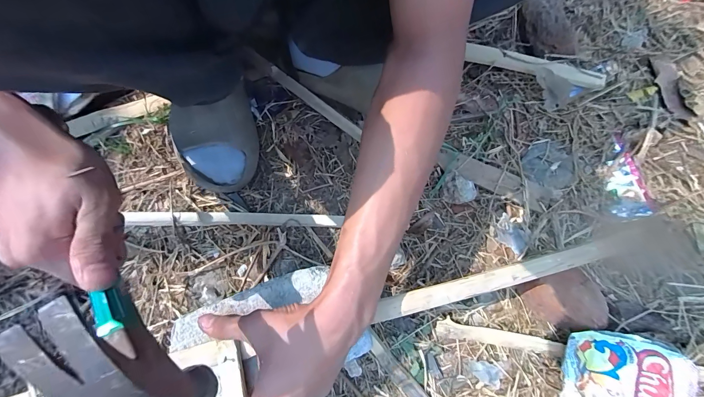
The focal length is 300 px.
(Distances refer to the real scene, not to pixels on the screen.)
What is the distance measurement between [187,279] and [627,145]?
2.081 ft

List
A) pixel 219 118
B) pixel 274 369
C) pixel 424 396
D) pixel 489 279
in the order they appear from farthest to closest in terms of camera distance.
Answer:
pixel 219 118 → pixel 424 396 → pixel 489 279 → pixel 274 369

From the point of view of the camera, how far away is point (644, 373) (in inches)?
12.81

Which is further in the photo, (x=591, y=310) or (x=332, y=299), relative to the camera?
(x=591, y=310)

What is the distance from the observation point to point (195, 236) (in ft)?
1.38

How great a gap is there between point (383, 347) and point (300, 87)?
40.1 centimetres

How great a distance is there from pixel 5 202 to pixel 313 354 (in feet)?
0.77

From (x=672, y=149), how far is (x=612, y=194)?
11.8 centimetres

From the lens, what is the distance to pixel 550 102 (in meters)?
0.47

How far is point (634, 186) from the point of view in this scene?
41.7 centimetres

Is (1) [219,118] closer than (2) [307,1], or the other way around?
(2) [307,1]

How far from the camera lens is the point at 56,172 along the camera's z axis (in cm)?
20.0

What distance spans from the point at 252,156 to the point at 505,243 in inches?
14.93

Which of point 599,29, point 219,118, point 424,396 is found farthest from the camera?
point 599,29

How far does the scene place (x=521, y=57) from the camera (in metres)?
0.49

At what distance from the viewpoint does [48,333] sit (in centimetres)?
13.2

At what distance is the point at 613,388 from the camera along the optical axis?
0.33 metres

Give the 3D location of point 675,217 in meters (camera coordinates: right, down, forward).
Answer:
(0.426, 0.025, 0.402)

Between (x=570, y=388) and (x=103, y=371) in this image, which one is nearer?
(x=103, y=371)

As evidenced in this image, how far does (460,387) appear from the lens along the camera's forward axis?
0.36 metres

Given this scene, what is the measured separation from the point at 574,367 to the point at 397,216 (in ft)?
0.89

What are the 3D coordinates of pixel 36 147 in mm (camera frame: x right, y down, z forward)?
(-211, -34, 203)

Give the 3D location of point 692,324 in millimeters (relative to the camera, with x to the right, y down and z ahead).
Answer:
(394, 145, 353)
